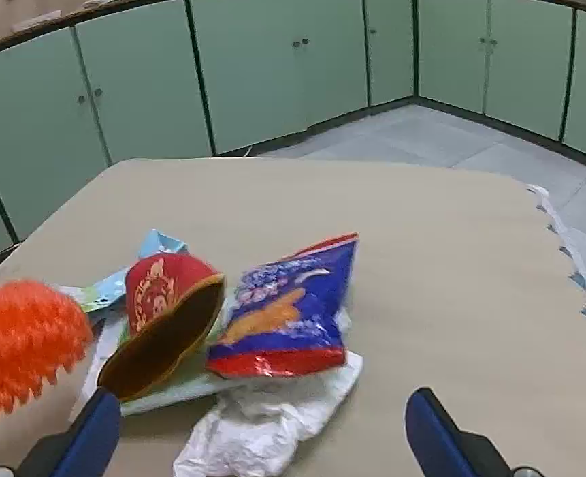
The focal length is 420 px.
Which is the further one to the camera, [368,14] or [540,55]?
[368,14]

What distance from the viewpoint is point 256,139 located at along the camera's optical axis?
1800 millimetres

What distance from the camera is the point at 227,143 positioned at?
1.72 meters

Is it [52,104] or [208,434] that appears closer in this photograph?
[208,434]

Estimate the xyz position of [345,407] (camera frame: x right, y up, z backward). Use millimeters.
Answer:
(30, -93, -219)

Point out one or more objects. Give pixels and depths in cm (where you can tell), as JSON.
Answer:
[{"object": "crumpled white tissue", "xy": [261, 426], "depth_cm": 18.7}, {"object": "blue snack bag", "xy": [288, 317], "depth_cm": 20.5}, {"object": "light blue-green wrapper", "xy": [157, 244]}, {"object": "red paper cup", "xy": [169, 324], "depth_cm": 19.7}]

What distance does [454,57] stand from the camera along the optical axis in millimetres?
2019

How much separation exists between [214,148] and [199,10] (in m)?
0.58

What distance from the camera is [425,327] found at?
0.863ft

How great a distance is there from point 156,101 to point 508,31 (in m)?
1.67

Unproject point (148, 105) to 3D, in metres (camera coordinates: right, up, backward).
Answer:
(-0.527, 0.507, -1.437)

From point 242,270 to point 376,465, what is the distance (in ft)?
0.61

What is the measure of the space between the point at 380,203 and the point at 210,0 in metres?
1.39

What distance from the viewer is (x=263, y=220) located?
15.37 inches

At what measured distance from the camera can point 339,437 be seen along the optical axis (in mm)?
203

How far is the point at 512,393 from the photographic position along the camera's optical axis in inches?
8.31

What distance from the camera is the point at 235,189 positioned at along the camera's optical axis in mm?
448

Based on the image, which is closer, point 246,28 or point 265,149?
point 246,28
